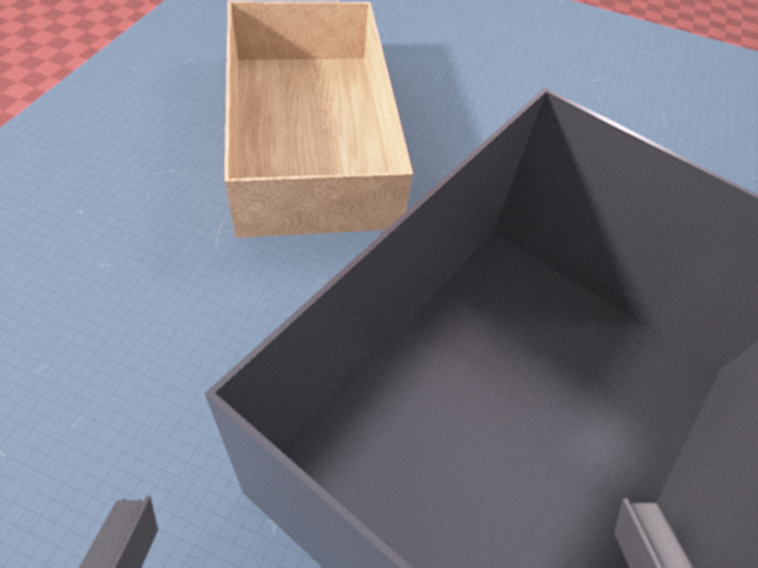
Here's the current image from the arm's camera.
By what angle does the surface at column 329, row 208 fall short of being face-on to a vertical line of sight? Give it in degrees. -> 90
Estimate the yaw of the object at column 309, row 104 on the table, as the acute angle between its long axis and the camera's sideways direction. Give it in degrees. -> 82
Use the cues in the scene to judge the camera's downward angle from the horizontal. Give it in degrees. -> 54
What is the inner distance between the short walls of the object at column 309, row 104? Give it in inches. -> 8
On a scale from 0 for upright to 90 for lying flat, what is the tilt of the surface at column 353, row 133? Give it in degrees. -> 90
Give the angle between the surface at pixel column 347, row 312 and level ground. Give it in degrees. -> 90
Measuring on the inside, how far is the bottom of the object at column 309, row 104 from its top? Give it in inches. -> 2
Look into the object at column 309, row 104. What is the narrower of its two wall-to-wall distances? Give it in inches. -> 4
